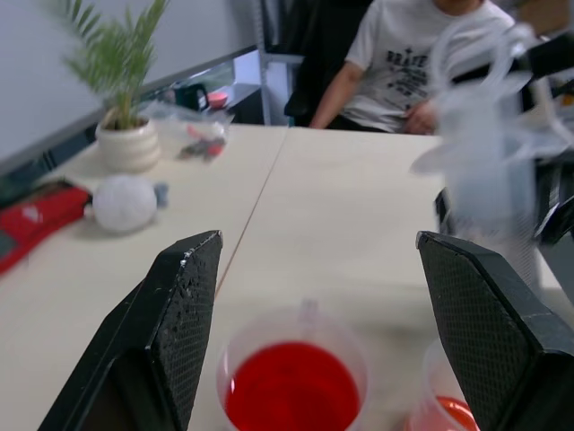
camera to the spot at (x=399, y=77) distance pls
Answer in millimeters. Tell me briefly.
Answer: Looking through the camera, the spot at (x=399, y=77) is about 1094mm away.
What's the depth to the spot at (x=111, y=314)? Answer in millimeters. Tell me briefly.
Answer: The spot at (x=111, y=314) sits 65mm from the camera.
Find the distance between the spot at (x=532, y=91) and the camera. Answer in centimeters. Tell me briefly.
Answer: The camera sees the spot at (x=532, y=91) at a depth of 19.4cm.
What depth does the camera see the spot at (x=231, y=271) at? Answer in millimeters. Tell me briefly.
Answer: The spot at (x=231, y=271) is at a depth of 414mm.
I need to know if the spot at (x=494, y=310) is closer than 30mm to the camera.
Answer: no
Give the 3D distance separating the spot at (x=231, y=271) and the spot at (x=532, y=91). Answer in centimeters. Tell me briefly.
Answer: The spot at (x=231, y=271) and the spot at (x=532, y=91) sit about 32.5cm from each other.
